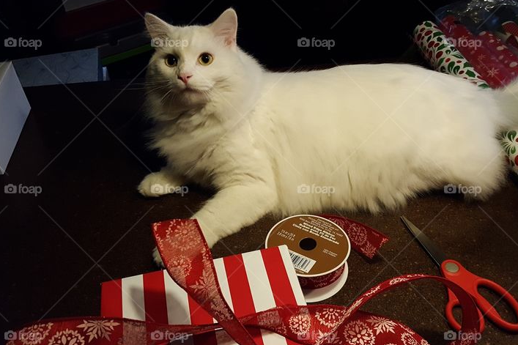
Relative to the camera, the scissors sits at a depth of 59.7 cm.
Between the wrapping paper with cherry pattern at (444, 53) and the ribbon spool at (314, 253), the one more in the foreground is the ribbon spool.
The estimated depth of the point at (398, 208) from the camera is 71.0 cm.
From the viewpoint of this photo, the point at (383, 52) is 101.6 cm away.
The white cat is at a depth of 71.2 cm.
